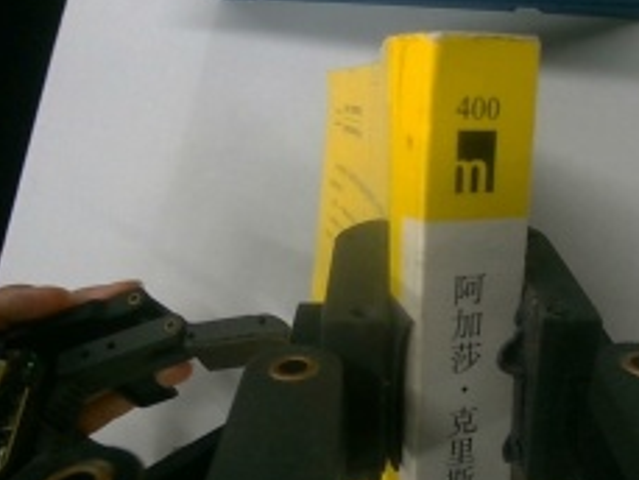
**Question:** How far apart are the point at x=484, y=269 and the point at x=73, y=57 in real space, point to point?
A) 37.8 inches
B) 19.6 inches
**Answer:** B

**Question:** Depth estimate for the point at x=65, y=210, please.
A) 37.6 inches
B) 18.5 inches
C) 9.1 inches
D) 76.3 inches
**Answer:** B

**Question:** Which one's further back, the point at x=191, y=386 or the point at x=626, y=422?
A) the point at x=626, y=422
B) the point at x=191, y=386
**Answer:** B

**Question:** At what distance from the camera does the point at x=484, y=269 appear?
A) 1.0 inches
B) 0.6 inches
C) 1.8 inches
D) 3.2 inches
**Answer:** D

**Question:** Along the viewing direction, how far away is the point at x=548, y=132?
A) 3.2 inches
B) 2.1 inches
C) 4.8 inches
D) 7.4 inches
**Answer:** D

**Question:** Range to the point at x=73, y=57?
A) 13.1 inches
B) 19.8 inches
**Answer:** B

